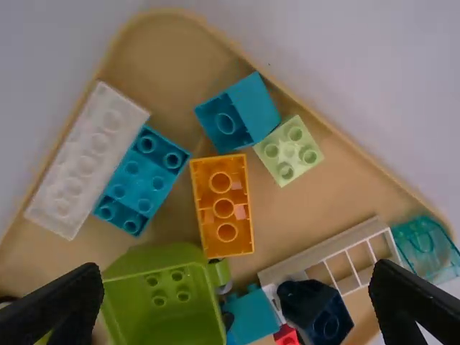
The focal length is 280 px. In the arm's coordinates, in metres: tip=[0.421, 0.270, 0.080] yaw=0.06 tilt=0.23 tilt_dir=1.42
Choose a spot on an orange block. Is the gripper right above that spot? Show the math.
Orange block: pixel (222, 205)
Where the gripper would land: (231, 203)
Error right in the image ≈ -0.005 m
Error up in the image ≈ -0.004 m
Image right, in the arm's axes = (cos(yaw), sin(yaw)) = (cos(0.06), sin(0.06)) = (0.998, 0.060)
Image up, in the arm's axes = (-sin(yaw), cos(yaw)) = (-0.060, 0.998)
Move = error right × image right + error up × image up = -0.005 × (0.998, 0.060) + (-0.004) × (-0.060, 0.998) = (-0.005, -0.004) m
Goal = tip + move = (0.421, 0.270) + (-0.005, -0.004) = (0.416, 0.266) m
Length of the move = √((-0.005)² + (-0.004)²) = 0.006 m
Lined up (within 0.02 m)? 0.006 < 0.02, so yes
